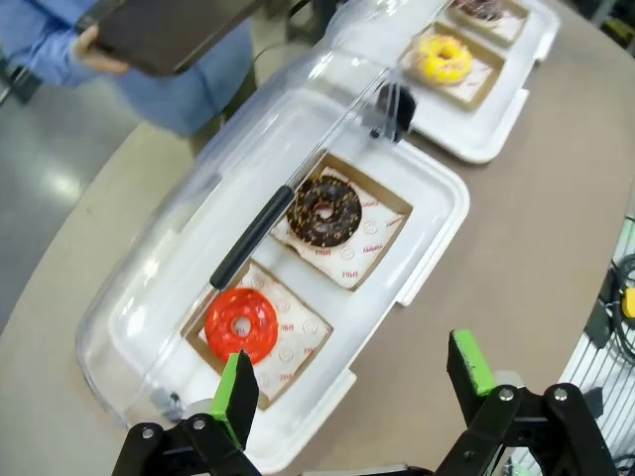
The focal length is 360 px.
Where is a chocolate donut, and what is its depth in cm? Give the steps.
Pixel: (327, 193)
Opposite edges: (310, 244), (342, 180)
Size in the image = sqrt((342 - 310)^2 + (244 - 180)^2) = 72 px
Real size: about 9.1 cm
Distance = focal length * real size / size in the image = 360 * 9.1 / 72 = 45.5 cm
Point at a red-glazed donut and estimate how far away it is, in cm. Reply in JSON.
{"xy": [239, 302], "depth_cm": 41.8}
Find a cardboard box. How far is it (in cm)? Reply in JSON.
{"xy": [483, 55], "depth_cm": 49.2}
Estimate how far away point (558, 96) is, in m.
0.490
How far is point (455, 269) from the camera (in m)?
0.441
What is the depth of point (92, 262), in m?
1.384
